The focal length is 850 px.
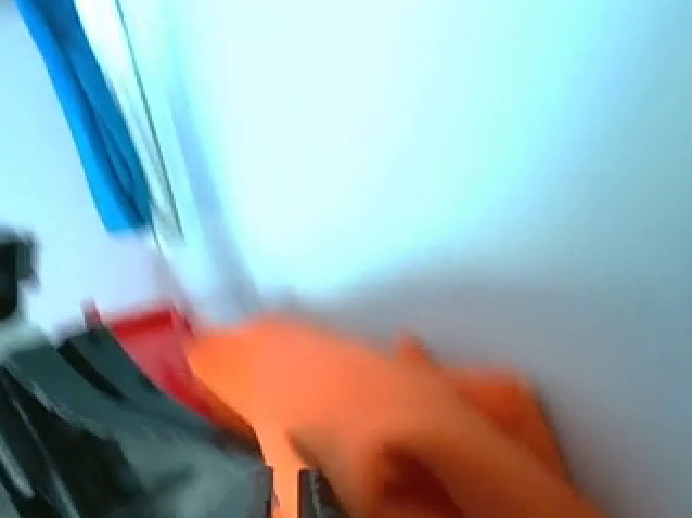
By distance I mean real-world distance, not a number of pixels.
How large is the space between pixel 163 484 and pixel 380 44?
0.203 meters

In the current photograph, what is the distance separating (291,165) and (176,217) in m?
0.254

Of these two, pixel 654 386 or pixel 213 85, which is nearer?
pixel 654 386

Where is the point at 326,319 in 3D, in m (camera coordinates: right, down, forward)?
(-0.008, 0.018, 0.252)

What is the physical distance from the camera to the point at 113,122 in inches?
18.45

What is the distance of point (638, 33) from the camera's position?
0.322 ft

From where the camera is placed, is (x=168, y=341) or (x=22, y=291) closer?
(x=22, y=291)

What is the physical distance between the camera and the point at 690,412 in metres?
0.105

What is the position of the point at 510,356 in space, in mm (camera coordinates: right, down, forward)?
(27, 17, 146)

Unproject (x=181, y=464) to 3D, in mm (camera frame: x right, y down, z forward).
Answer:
(-62, 75, 300)

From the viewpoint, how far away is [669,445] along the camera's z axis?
11.1 cm

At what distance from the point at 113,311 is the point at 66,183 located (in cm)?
13.0

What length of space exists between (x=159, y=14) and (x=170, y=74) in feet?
0.090

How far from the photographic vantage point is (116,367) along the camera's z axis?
331 millimetres

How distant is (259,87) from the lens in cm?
25.1

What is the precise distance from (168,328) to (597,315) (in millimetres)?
532

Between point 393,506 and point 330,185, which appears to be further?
point 330,185

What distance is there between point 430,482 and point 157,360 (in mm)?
475

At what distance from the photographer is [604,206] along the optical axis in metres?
0.112

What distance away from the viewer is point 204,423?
1.008 ft

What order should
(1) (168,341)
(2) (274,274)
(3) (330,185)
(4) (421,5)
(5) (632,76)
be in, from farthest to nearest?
(1) (168,341)
(2) (274,274)
(3) (330,185)
(4) (421,5)
(5) (632,76)

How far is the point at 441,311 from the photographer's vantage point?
169mm

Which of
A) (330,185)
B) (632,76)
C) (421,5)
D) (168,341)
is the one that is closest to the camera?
(632,76)
